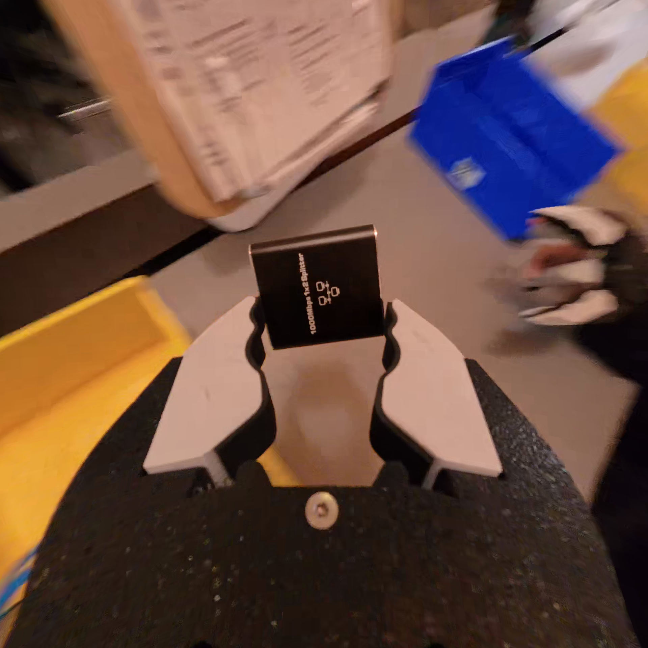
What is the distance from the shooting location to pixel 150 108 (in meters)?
0.189

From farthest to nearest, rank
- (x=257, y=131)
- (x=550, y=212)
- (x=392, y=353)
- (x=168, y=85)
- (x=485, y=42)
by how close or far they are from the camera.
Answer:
(x=485, y=42)
(x=550, y=212)
(x=257, y=131)
(x=168, y=85)
(x=392, y=353)

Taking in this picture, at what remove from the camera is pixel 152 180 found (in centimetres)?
36.2

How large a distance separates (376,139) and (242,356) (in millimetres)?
531

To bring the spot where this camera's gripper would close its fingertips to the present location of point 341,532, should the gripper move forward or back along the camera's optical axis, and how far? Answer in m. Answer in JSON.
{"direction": "back", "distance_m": 0.097}

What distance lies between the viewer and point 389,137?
0.486m

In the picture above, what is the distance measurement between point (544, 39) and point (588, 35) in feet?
0.625

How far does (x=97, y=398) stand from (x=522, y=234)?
0.613 meters

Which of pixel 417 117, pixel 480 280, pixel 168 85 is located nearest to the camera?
pixel 168 85

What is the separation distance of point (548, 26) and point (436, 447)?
4.201 ft

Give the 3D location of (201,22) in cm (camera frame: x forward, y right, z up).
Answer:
(18.8, -8.5, 20.8)

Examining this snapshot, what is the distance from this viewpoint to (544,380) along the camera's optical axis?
0.393 m

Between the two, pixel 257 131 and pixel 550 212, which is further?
pixel 550 212

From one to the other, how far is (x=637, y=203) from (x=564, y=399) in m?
0.539

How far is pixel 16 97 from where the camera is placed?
45.89 inches

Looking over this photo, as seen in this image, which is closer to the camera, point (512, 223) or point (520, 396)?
point (520, 396)

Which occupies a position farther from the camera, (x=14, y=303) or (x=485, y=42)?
(x=485, y=42)

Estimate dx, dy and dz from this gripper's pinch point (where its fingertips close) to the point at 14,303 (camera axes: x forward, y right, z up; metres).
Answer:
(0.140, -0.321, 0.010)

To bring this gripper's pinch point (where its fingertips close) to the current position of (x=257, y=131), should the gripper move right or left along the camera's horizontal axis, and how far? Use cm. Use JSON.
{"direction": "left", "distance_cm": 6.0}

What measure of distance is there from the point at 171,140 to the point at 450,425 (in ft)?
0.855

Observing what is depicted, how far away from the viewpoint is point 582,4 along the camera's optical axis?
0.857 meters

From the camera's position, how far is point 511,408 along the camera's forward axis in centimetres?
7.3

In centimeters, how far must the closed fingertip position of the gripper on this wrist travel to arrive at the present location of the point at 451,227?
40.0

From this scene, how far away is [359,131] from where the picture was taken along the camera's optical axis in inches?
18.64

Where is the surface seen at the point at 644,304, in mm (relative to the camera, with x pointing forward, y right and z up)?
(367, 433, 27)

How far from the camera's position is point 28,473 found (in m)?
0.241

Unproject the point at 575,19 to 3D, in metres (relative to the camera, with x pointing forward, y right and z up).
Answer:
(0.821, 0.761, 0.919)
